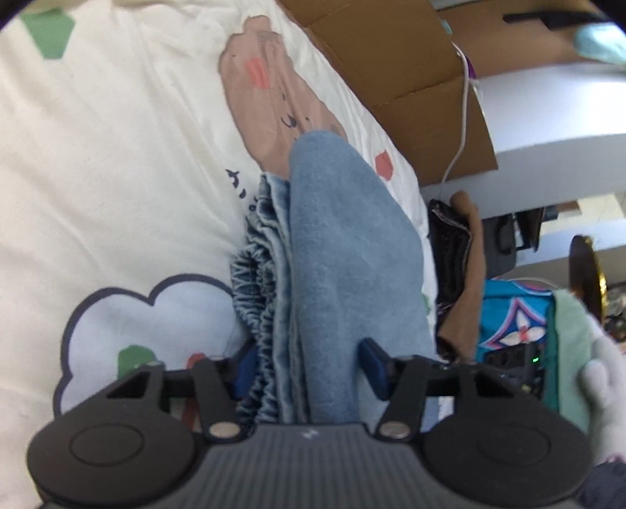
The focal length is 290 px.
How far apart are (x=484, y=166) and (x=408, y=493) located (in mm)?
718

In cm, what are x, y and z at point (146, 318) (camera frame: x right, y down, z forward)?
(-6.8, 1.7, 10.6)

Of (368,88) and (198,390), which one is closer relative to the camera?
(198,390)

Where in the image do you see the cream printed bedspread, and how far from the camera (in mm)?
(117, 165), 100 mm

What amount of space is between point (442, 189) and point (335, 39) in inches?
17.00

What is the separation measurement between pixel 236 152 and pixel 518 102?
0.76 m

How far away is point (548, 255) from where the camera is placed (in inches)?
62.72

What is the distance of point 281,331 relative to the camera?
12.3 centimetres

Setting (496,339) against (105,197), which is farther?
(496,339)

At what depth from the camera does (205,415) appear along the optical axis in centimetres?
6.5

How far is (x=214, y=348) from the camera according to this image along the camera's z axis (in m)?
0.13

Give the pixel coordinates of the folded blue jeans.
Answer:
(344, 250)

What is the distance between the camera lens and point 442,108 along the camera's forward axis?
18.36 inches

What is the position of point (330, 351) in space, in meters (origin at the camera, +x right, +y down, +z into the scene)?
(0.008, 0.030, 0.115)

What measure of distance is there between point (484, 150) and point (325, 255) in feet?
2.02

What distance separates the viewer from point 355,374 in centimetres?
12.8

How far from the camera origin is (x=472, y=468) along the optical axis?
0.04 m

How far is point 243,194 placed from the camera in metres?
0.17

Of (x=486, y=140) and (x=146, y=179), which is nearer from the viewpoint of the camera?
(x=146, y=179)
